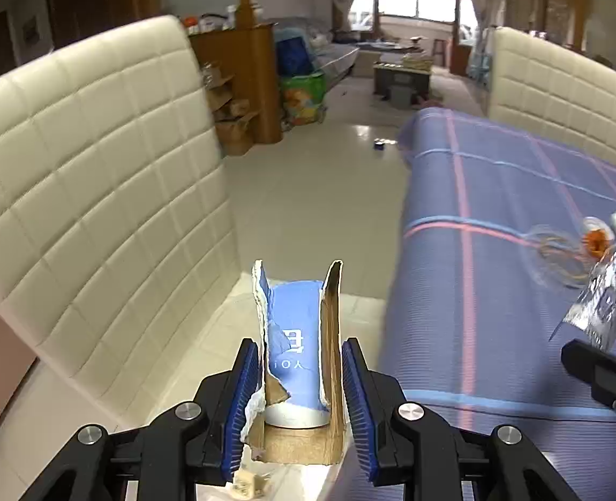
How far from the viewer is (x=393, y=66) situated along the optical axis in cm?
283.1

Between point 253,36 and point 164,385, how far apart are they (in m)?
2.040

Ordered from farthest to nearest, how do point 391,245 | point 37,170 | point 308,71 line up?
point 308,71 → point 391,245 → point 37,170

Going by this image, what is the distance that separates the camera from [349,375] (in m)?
0.098

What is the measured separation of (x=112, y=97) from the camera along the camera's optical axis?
299 mm

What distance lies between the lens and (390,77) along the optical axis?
287.9 cm

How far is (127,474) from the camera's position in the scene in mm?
57

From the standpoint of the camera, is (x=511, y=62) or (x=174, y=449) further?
(x=511, y=62)

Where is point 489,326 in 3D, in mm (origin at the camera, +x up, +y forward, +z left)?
(-48, 190, -120)

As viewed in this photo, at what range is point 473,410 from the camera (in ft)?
0.490

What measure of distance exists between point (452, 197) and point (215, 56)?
2.161 metres

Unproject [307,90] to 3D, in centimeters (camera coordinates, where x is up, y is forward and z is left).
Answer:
(125.0, 236.8, -0.4)

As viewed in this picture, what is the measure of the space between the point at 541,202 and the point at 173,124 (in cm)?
46.2

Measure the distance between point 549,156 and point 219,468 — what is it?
1.888 feet

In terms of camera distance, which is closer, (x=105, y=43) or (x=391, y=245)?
(x=105, y=43)

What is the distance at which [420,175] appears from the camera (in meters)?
0.363

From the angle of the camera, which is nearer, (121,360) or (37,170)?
(37,170)

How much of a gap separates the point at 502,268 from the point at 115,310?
41.0cm

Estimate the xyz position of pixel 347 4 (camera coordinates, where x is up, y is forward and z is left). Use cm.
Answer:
(428.8, 453.9, -70.4)

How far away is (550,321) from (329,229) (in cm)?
133.4

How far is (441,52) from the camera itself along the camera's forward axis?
4.603 meters

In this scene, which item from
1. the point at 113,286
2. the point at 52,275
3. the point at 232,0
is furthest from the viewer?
the point at 232,0

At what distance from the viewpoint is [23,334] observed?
227 mm
